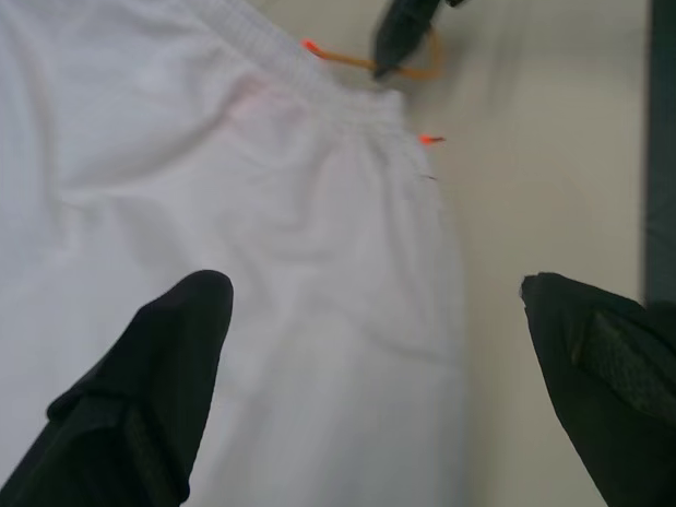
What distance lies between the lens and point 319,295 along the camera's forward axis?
0.218 meters

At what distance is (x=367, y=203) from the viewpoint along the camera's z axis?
0.258 meters

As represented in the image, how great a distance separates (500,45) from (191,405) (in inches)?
16.18

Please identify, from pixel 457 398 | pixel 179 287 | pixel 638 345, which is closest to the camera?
pixel 638 345

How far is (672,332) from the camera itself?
0.063 metres

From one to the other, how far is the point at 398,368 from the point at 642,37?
0.386m

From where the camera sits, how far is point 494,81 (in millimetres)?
345

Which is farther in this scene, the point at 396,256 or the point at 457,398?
the point at 396,256

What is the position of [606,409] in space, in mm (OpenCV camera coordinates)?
(43, 25, 68)

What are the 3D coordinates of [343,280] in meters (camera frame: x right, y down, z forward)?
(0.003, 0.014, 0.224)

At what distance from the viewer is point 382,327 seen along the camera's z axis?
0.205 metres

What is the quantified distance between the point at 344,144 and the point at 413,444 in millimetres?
201

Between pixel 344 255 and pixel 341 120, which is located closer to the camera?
pixel 344 255

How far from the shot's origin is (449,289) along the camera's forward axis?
215mm

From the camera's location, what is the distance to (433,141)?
29.9 centimetres

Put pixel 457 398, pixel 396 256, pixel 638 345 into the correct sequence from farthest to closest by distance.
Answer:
1. pixel 396 256
2. pixel 457 398
3. pixel 638 345

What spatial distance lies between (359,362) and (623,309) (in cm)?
13.6

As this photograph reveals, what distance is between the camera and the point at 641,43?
36.6 cm

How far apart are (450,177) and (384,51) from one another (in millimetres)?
113

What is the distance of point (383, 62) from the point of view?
0.317 meters

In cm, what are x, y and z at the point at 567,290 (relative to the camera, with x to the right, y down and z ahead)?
(4.4, 0.7, 8.1)

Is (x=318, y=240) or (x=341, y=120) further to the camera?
(x=341, y=120)

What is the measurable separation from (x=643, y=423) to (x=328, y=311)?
15.9 centimetres
